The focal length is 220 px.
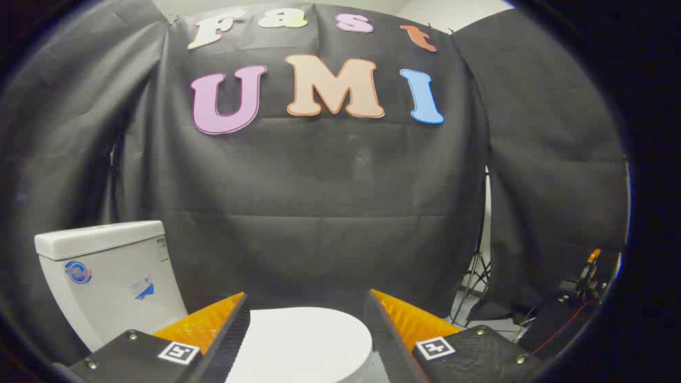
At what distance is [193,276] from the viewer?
641 mm

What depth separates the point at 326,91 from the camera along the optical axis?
75.5 centimetres

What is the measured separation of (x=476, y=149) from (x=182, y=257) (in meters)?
1.271

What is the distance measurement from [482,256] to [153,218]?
1457mm

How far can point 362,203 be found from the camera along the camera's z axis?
2.425 ft

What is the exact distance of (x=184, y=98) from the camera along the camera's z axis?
694mm

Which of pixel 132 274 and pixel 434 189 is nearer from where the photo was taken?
pixel 132 274

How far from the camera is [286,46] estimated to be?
0.750 metres

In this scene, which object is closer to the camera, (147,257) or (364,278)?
(147,257)

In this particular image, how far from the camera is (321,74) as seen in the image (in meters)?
0.757

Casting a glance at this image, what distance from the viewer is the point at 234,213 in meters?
0.686

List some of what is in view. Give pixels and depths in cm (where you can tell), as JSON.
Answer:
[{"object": "toilet", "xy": [275, 366]}, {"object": "tank", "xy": [108, 278]}, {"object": "stand", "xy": [477, 271], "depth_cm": 91.6}, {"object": "booth wall", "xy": [310, 195], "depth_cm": 72.6}]

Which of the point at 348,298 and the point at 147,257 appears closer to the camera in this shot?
the point at 147,257

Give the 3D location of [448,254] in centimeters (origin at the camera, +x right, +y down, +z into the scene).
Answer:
(43.0, 26.8, 77.5)

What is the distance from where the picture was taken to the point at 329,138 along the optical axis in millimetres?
752

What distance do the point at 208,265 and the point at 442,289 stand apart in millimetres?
914

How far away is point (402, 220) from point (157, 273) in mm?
736

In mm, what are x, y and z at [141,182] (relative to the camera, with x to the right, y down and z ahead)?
(-698, -58, 568)
